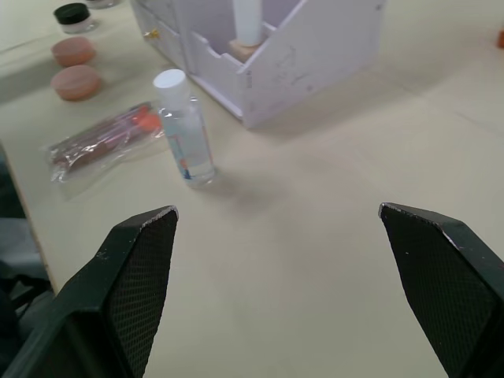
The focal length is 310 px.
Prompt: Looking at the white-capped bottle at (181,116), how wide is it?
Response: 3.2cm.

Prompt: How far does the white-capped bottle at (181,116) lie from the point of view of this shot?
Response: 23.2cm.

